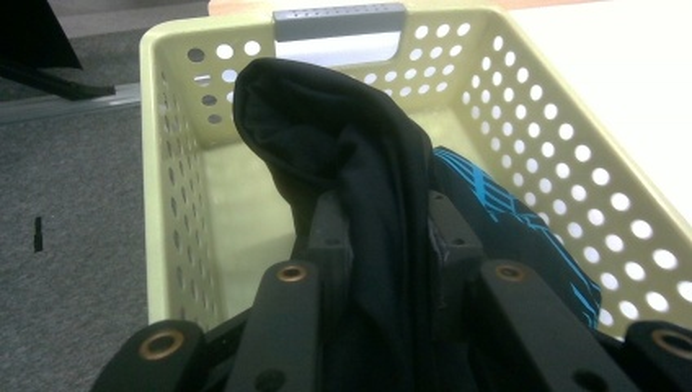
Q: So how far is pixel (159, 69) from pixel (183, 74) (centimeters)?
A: 2.3 centimeters
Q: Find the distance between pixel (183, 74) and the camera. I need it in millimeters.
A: 194 millimeters
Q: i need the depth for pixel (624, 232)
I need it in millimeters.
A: 169 millimeters
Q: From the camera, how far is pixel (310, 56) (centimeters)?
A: 21.2 centimeters
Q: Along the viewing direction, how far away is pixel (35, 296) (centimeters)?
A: 78.7 centimeters
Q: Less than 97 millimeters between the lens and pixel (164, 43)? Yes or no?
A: No
